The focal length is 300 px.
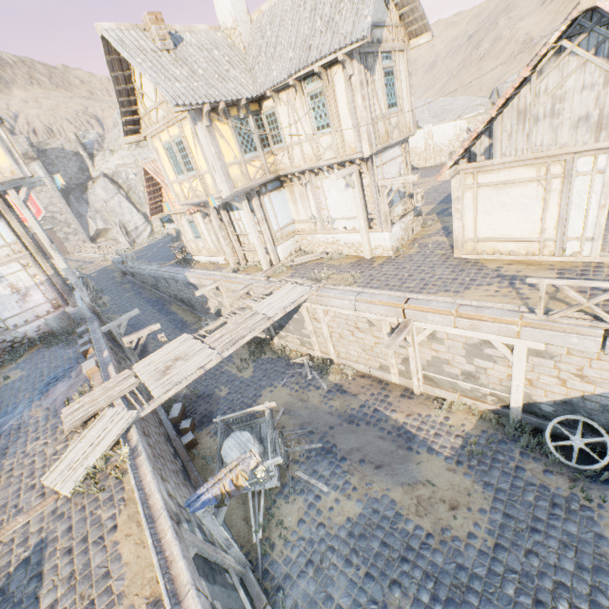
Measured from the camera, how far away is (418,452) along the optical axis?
8625 mm

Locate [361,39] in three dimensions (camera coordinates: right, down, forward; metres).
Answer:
(1.59, -7.47, 8.58)

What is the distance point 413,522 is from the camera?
721cm

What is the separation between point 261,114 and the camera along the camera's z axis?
12531mm

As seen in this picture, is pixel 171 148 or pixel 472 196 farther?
pixel 171 148

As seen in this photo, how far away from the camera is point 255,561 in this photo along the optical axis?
7398 mm

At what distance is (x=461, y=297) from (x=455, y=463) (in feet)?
14.8

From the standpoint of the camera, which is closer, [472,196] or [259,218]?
[472,196]

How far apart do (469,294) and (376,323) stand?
2873 millimetres

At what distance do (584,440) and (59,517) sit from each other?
1169cm

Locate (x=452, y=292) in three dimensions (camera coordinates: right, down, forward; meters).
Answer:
(4.44, -0.36, 9.13)

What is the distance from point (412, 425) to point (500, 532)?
10.4ft

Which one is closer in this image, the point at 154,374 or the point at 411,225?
the point at 154,374

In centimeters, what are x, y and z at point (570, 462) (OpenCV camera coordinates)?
(639, 380, 731)

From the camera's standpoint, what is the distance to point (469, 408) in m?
9.36

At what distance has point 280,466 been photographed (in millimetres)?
9414

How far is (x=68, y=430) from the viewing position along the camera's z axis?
8.05m

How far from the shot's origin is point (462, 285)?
929cm

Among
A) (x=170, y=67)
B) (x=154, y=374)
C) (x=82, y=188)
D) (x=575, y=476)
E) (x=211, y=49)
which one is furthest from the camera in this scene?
(x=82, y=188)

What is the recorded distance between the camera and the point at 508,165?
8617 millimetres

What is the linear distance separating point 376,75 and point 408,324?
848 cm

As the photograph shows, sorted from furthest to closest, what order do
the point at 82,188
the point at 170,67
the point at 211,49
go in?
the point at 82,188, the point at 211,49, the point at 170,67

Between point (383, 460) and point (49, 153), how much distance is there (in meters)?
56.7
